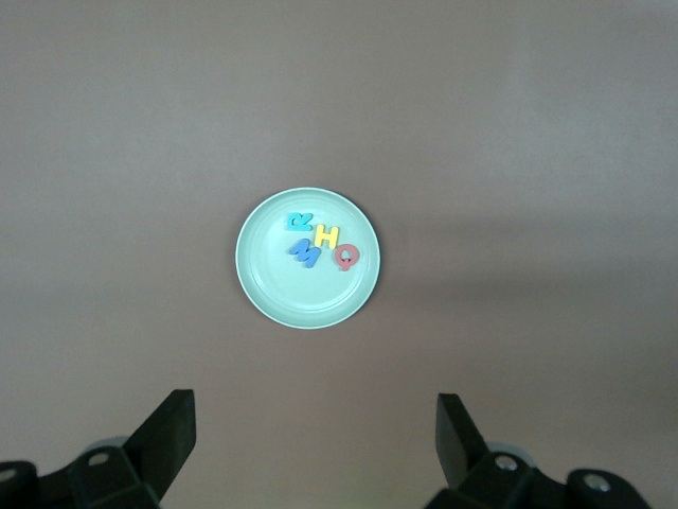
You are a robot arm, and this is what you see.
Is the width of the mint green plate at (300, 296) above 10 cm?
yes

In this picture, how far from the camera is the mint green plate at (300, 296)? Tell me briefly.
Somewhere near 59.8 cm.

